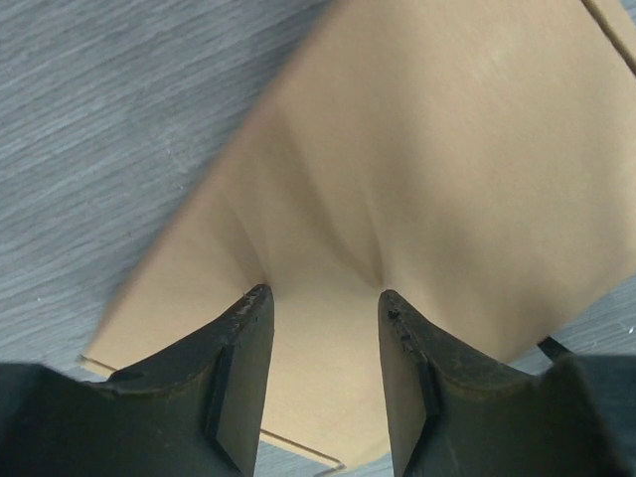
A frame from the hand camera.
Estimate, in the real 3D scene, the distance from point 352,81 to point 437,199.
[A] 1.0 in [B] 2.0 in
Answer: [B] 2.0 in
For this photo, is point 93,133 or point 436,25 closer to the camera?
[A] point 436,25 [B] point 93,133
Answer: [A] point 436,25
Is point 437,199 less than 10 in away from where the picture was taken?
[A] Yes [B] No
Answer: [A] Yes
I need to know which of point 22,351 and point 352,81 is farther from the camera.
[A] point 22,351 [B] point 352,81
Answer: [A] point 22,351
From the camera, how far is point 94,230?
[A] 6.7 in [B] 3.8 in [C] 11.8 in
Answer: [A] 6.7 in
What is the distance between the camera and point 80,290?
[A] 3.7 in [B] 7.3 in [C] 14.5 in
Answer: [B] 7.3 in
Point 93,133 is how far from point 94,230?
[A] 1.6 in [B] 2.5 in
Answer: [A] 1.6 in
